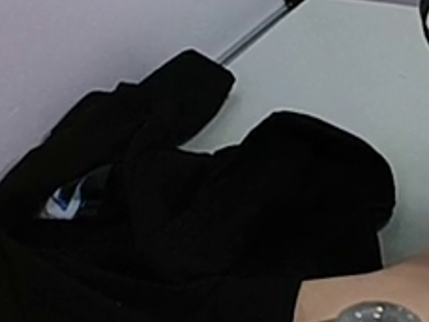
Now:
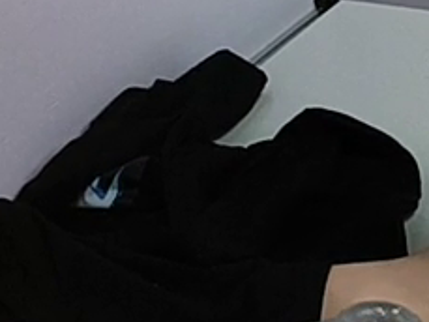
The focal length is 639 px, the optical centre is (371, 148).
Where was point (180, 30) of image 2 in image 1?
[145, 30]
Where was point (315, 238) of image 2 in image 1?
[285, 252]
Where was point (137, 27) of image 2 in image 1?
[99, 28]
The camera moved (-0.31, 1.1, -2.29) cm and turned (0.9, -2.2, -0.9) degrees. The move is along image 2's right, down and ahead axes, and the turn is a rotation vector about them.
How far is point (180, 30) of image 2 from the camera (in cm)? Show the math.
Match in image 1: (145, 30)
Lens distortion: too large to triangulate
Estimated depth ≈ 66.1 cm
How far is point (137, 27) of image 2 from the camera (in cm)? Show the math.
Match in image 1: (99, 28)
Lens distortion: too large to triangulate
Estimated depth ≈ 60.9 cm
